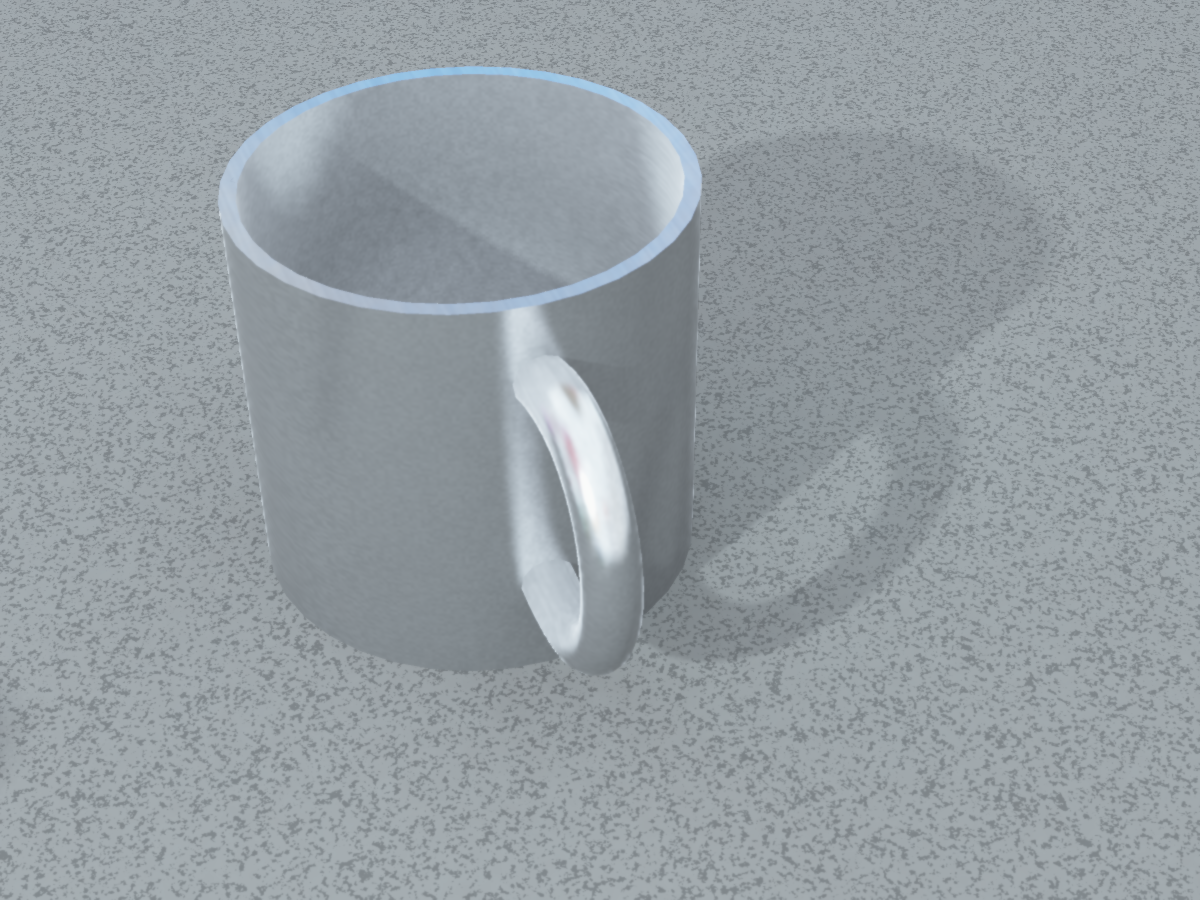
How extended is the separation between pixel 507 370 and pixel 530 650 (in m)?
0.063

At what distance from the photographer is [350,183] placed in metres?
0.383

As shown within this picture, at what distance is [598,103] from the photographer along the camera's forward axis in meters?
0.373

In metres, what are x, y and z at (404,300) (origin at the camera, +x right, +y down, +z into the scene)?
(-0.040, -0.030, 0.406)

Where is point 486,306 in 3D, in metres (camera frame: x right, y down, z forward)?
(-0.018, -0.023, 0.316)

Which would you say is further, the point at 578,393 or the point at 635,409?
the point at 635,409

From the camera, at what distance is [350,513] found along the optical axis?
34.6 cm

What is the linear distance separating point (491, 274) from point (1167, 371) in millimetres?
149

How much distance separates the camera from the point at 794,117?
1.719ft

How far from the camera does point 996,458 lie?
1.346ft

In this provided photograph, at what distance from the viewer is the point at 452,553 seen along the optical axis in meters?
0.346

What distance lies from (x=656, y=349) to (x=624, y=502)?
0.042 m

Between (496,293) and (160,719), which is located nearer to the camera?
(160,719)

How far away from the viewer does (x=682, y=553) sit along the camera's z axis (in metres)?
0.382

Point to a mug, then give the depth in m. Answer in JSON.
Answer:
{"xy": [457, 396], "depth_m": 0.325}

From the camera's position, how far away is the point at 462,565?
34.7 cm

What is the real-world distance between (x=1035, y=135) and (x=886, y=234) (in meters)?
0.064
